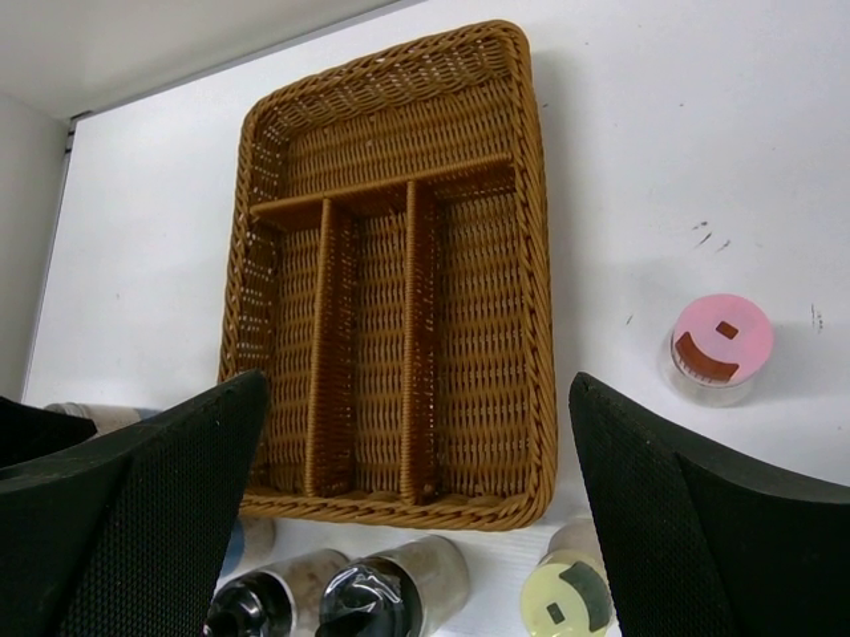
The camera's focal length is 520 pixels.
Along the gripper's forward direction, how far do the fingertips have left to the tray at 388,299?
Something like 23.4 centimeters.
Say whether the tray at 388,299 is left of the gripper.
yes
